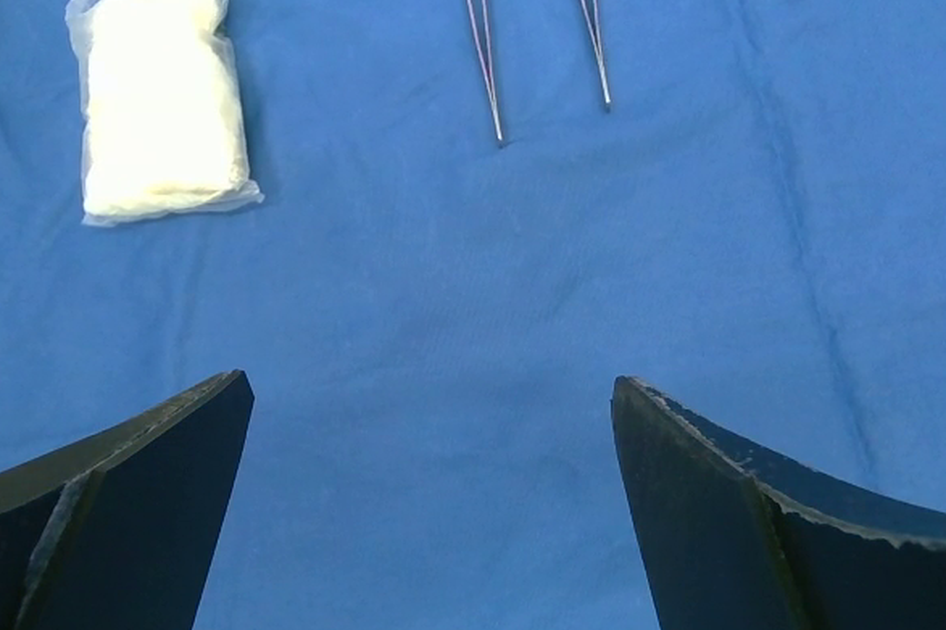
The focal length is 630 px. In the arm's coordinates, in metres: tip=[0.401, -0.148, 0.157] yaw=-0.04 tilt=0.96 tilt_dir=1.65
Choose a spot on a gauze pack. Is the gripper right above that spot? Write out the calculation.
Gauze pack: pixel (160, 103)
Going straight down, the gripper lands at: (493, 374)
Gap right in the picture ~ -0.152 m
Gap up in the picture ~ 0.124 m
Picture right, in the arm's axes = (cos(yaw), sin(yaw)) = (cos(-0.04), sin(-0.04)) = (0.999, -0.040)
Picture up, in the arm's axes = (-sin(yaw), cos(yaw)) = (0.040, 0.999)
Move = gap right * picture right + gap up * picture up = -0.152 * (0.999, -0.040) + 0.124 * (0.040, 0.999) = (-0.147, 0.130) m
Target = tip + move = (0.401, -0.148) + (-0.147, 0.130) = (0.254, -0.018) m
Length of the move = sqrt((-0.147)**2 + 0.130**2) = 0.196 m
Lined up (within 0.02 m)? 0.196 >= 0.02, so no
